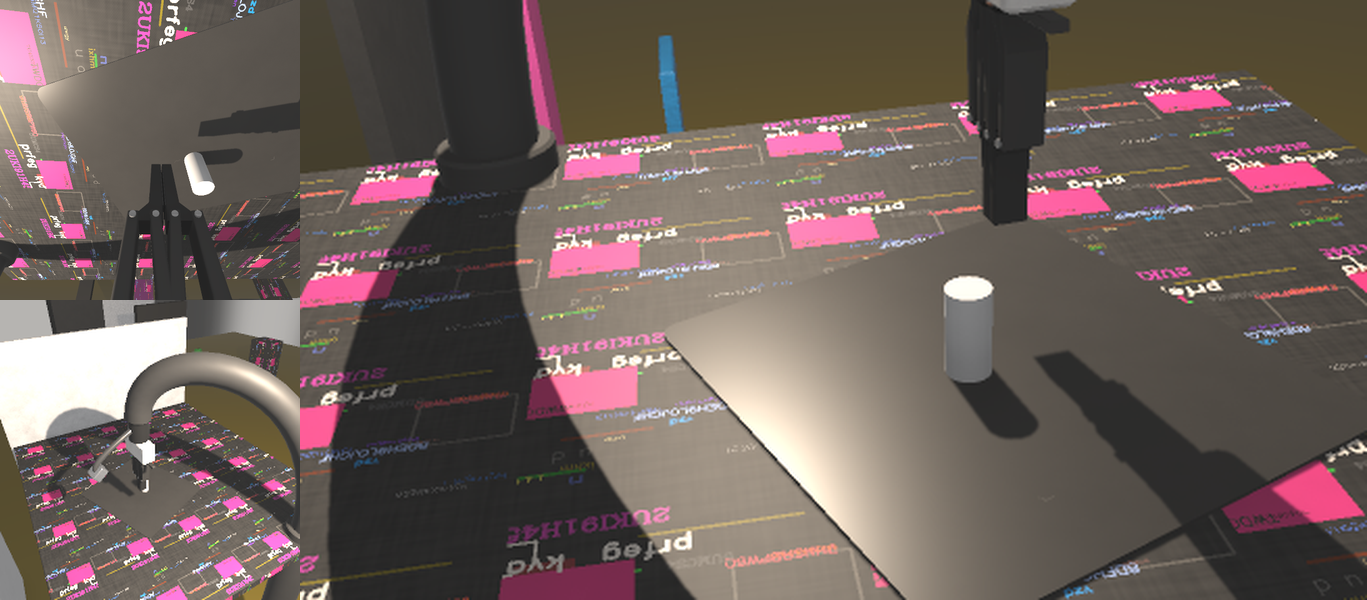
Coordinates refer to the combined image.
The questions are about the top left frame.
(1) Along the line the hand is pointing, how far ahead of the fingertips does the cylinder located at <199, 174> lie? Report lengths in meters. Leave out the unit.
Solution: 0.022
(2) left or right for the cylinder located at <199, 174>
Solution: right
